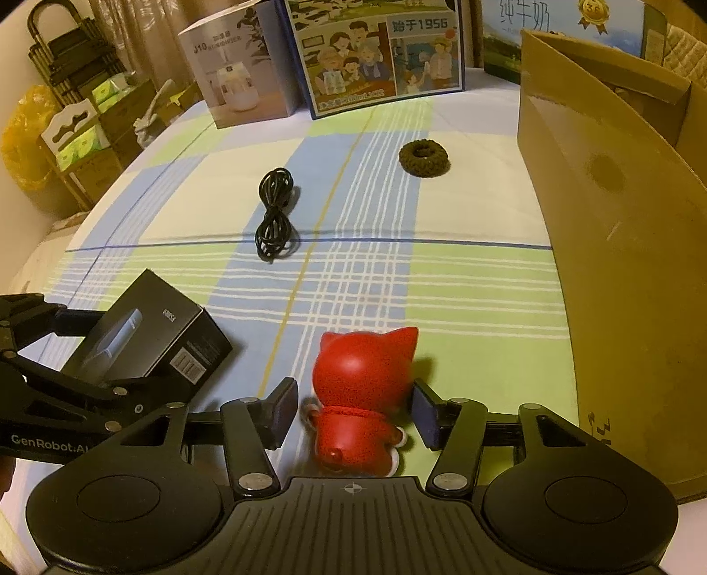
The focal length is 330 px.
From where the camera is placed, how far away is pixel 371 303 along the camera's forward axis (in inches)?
8.10

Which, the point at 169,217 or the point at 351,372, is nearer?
the point at 351,372

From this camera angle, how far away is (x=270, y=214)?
0.26 m

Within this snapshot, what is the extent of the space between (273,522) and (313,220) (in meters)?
0.24

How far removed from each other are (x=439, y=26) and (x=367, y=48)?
10.0cm

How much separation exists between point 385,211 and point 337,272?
2.70 inches

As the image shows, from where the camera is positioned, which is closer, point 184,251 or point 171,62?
point 184,251

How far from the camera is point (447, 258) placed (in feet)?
0.71

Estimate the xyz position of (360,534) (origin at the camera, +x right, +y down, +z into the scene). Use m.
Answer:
(0.001, 0.039, 0.042)

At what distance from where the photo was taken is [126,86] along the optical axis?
94.6cm

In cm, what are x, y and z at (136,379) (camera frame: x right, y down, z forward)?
(-10.9, 4.4, 13.6)

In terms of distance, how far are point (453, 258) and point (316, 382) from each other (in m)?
0.13

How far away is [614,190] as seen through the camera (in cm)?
10.5

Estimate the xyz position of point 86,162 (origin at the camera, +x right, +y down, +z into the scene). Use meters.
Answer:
(-0.932, -0.457, 0.828)

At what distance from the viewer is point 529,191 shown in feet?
0.81

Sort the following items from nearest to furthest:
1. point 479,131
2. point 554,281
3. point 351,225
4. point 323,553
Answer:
point 323,553 < point 554,281 < point 351,225 < point 479,131

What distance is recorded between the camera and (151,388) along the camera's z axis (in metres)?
0.14

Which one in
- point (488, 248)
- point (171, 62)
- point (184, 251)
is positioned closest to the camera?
point (488, 248)

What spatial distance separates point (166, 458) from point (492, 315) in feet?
0.58

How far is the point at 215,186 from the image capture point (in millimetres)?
336

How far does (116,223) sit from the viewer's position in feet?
1.14

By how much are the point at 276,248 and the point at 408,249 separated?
9.7 cm

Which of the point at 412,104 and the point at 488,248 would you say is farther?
the point at 412,104
